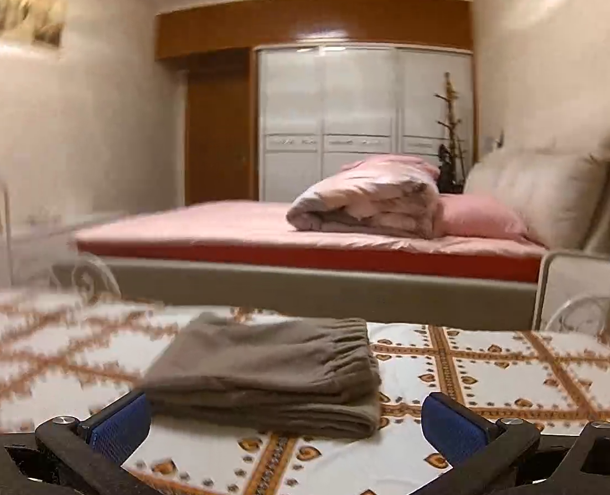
The depth of the spot at [319, 63] exceeds that of the spot at [505, 57] by 1.3 meters.
Of the spot at [231, 128] and the spot at [489, 161], the one in front from the camera's view is the spot at [489, 161].
The distance between the lens and the spot at [397, 458] is 0.4 meters.
Seen from the camera, the spot at [583, 167] lies at a depth of 1.2 meters.
The image puts the spot at [579, 177] at a depth of 1.2 meters.
